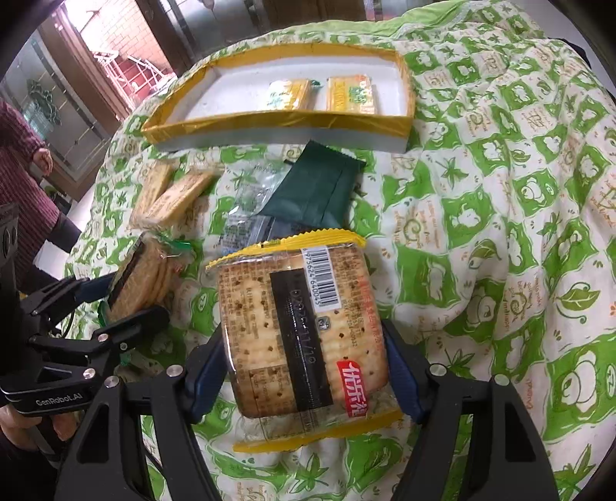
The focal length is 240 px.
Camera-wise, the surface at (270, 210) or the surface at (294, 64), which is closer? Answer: the surface at (270, 210)
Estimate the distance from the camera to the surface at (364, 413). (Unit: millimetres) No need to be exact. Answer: 80mm
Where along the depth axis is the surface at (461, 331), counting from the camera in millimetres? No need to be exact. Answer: 113mm
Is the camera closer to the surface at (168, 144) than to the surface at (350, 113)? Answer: no
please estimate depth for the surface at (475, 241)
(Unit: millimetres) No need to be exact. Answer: 123mm
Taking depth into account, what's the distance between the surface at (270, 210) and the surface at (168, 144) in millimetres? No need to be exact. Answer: 187mm
